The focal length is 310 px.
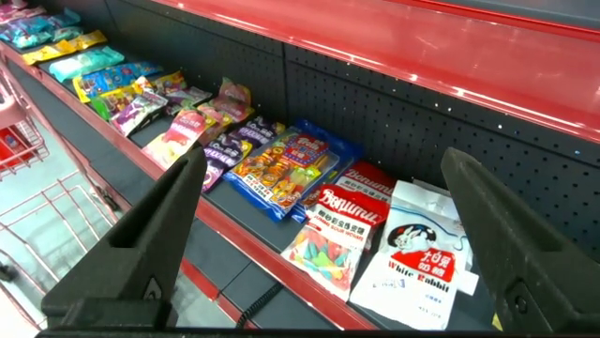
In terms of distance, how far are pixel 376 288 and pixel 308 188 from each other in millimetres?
214

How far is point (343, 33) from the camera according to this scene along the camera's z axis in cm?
18.9

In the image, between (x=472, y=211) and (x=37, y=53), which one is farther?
(x=37, y=53)

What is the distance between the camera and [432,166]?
59.5cm

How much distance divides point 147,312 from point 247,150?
2.107 ft

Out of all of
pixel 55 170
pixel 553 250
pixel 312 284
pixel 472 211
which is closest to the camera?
pixel 553 250

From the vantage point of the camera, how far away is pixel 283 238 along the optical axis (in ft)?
1.803

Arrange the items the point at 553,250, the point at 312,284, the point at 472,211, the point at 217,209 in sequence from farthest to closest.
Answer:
the point at 217,209 > the point at 312,284 > the point at 472,211 > the point at 553,250

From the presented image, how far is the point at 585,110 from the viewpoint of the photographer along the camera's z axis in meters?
0.133

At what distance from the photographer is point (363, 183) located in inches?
23.84

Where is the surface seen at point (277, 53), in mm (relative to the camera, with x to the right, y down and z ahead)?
(-49, -255, 675)

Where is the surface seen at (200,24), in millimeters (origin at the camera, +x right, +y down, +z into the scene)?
(-261, -377, 802)

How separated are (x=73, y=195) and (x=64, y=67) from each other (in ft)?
1.728

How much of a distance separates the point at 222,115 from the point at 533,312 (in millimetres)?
778

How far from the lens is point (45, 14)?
4.525ft

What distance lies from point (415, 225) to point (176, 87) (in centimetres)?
79.2

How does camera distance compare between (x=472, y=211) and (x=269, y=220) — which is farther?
(x=269, y=220)

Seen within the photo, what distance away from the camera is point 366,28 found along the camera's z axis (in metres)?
0.180

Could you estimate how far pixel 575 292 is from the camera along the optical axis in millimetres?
66

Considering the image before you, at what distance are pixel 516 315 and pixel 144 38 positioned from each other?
121.3 centimetres

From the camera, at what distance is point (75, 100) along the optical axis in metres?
0.903

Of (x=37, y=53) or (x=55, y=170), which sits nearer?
(x=37, y=53)

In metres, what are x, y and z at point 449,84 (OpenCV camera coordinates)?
(0.078, -0.045, 0.162)
